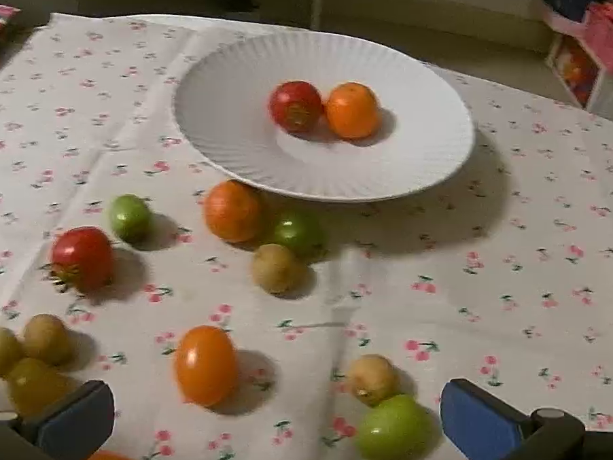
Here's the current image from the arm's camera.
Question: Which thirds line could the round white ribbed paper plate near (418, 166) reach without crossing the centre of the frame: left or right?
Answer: Right.

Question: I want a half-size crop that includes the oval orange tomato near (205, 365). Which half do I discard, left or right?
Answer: Right.

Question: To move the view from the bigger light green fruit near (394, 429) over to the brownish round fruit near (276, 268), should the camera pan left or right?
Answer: Left.

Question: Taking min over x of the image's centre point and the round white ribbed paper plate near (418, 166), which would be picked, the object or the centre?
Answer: The centre.

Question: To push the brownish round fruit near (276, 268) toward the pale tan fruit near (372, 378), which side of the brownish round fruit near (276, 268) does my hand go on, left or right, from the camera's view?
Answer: Left.

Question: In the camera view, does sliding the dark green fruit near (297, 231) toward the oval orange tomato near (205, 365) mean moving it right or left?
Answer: Left.

